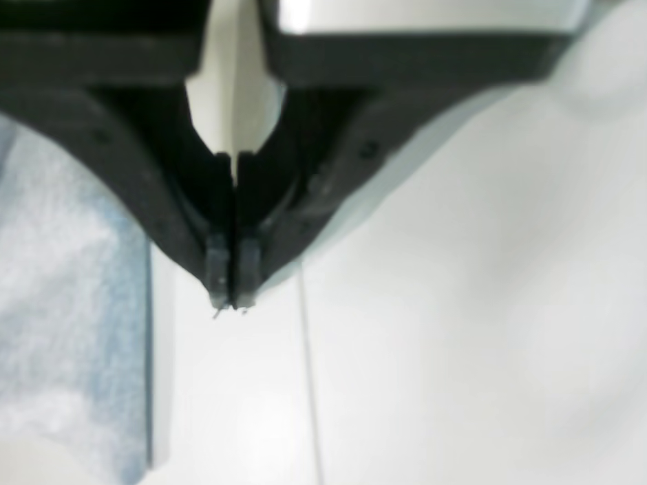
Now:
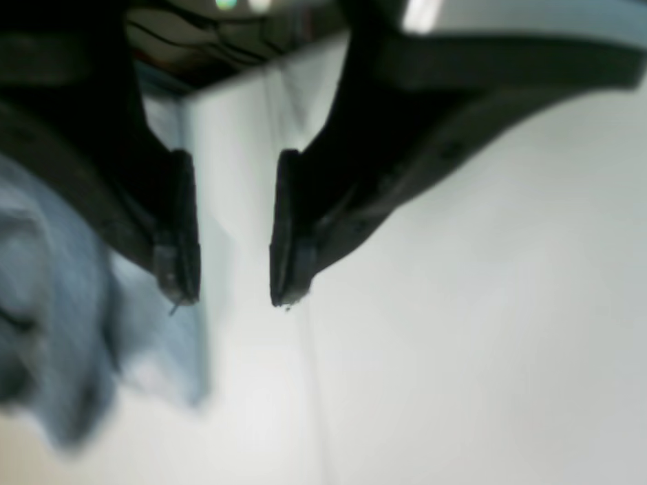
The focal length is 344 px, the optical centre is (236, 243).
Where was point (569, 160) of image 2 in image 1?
out of view
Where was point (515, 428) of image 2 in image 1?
out of view
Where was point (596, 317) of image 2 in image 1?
out of view
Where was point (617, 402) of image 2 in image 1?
out of view
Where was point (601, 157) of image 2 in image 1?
out of view
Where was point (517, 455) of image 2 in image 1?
out of view
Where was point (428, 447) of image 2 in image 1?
out of view
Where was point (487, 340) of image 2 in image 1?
out of view
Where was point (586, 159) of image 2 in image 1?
out of view
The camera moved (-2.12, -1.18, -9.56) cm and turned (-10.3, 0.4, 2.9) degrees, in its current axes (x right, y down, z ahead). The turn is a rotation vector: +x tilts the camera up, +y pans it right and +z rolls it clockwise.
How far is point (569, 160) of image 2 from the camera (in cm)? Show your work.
Match in image 1: out of view, so can't triangulate
Estimated depth ≈ 12.7 cm
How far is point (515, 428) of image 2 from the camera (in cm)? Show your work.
Match in image 1: out of view, so can't triangulate
Estimated depth ≈ 14.0 cm
